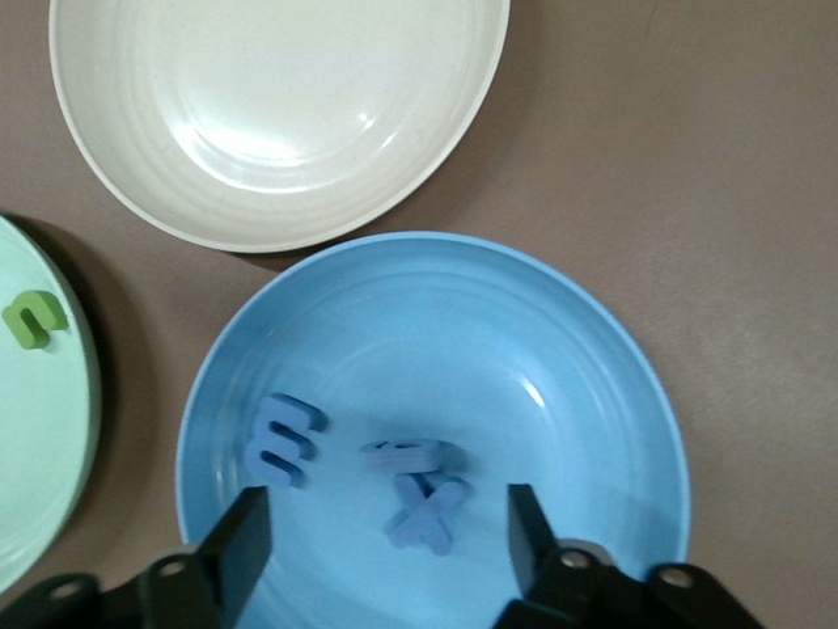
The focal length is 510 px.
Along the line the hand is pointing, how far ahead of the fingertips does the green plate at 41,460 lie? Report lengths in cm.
8.0
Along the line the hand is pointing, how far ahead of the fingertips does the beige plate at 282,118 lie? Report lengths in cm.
8.4
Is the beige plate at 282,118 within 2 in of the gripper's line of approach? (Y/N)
N
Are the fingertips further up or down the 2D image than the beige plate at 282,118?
down
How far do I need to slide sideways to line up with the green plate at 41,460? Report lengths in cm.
left by 17.4
